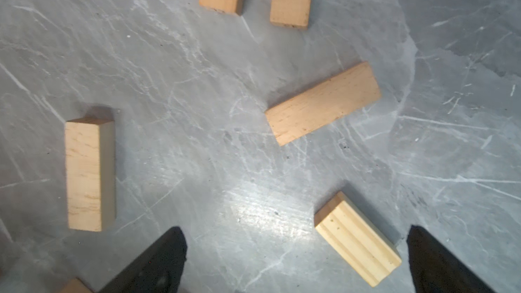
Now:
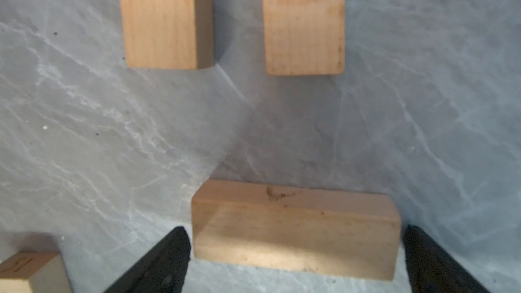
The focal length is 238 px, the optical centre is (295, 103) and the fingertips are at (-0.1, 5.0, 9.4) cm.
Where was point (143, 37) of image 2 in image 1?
out of view
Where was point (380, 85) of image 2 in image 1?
[326, 42]
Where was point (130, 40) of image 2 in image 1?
out of view
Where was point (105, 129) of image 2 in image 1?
[167, 42]
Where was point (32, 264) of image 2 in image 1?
[98, 121]
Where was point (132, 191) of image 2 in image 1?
[174, 84]
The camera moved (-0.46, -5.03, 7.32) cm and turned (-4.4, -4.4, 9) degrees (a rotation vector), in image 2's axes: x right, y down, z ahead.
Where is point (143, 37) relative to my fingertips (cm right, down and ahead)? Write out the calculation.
Match in image 1: out of view, so can't triangulate
Depth ≈ 7.5 cm
Right of the camera = (x − centre x) × depth ÷ focal length = (143 − 295) × 7.5 ÷ 238 = -4.8 cm
Down from the camera = (y − centre y) × depth ÷ focal length = (37 − 103) × 7.5 ÷ 238 = -2.1 cm
From the fingertips = (right, down, depth) − fingertips = (-4.8, -2.1, 7.5) − (-0.1, 5.0, 9.4) = (-4.7, -7.1, -1.9) cm
Is that point where the fingertips would close? no
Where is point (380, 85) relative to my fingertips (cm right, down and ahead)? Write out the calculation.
Match in image 1: (326, 42)
Lens distortion: small
With the camera's turn undone = (326, 42) rotated by (4.4, 4.4, -9) degrees = (334, 16)
Parallax in y = 16 − 85 = -69 px
Pixels from centre = 16 − 103 = -87 px
Depth = (focal length × move down − pixels from centre × move ahead) ÷ parallax = (238 × (-5.03) − (-87) × 7.32) ÷ (-69) = (-1197.14 − (-636.84)) ÷ (-69) = -560.3 ÷ (-69) = 8.1 cm
Right of the camera = (x − centre x) × depth ÷ focal length = (380 − 295) × 8.1 ÷ 238 = 2.9 cm
Down from the camera = (y − centre y) × depth ÷ focal length = (85 − 103) × 8.1 ÷ 238 = -0.6 cm
From the fingertips = (right, down, depth) − fingertips = (2.9, -0.6, 8.1) − (-0.1, 5.0, 9.4) = (3.0, -5.6, -1.3) cm
Is that point where the fingertips would close? no
